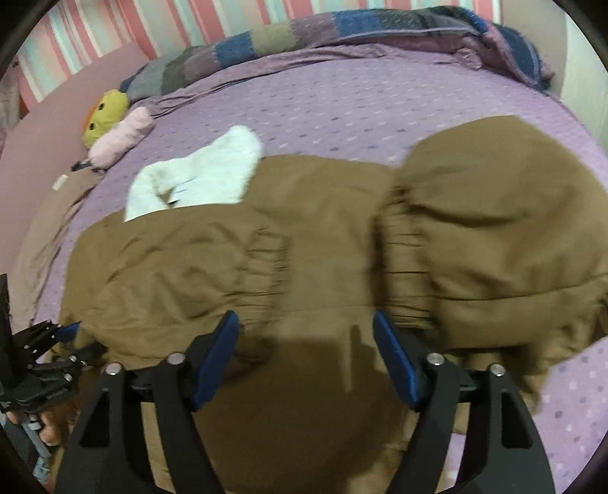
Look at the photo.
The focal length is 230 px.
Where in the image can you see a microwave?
I can't see the microwave here.
Can you tell if the jacket at (323, 227) is more than 10 in away from the camera?
No.
From where the camera sits, does the point at (304, 239) lie nearer than the point at (394, 289)?
No.
